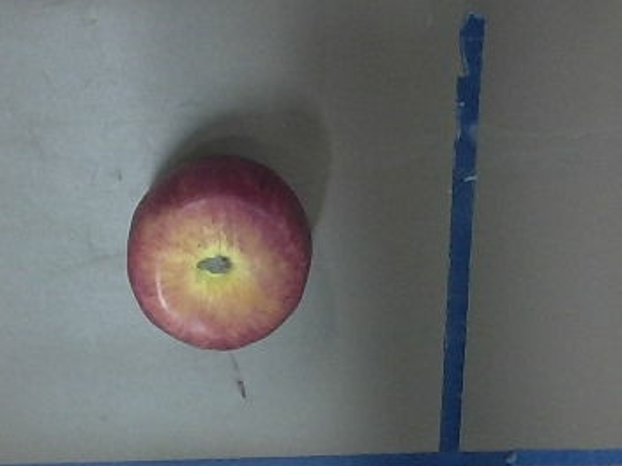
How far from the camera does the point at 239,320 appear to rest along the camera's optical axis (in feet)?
1.030

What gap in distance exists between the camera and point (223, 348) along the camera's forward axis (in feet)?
1.060

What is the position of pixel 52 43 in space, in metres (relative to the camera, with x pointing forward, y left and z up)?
(0.337, 0.107, 0.079)

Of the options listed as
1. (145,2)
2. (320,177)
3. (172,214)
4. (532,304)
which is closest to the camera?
(172,214)

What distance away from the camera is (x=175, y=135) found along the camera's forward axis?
353mm

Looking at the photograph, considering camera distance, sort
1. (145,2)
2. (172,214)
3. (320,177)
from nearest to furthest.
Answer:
1. (172,214)
2. (145,2)
3. (320,177)

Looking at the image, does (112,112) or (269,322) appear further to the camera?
(112,112)

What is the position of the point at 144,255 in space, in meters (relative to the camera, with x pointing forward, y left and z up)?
(0.305, 0.063, -0.008)

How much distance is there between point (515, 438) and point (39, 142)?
0.271 m

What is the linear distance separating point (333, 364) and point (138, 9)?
18.6 centimetres

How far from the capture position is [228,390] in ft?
1.311

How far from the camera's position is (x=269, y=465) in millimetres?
415

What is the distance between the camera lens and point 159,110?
34.9cm

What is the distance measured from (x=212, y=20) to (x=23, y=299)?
0.156 meters

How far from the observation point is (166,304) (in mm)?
309

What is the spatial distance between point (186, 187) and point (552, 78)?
163 millimetres

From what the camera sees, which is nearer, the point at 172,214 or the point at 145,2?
the point at 172,214

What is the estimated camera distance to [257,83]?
0.347 meters

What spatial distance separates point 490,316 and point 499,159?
7.7cm

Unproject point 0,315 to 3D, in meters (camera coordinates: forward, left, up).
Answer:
(0.379, 0.146, -0.039)

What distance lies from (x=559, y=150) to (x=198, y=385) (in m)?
0.200

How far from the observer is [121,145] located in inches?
13.92
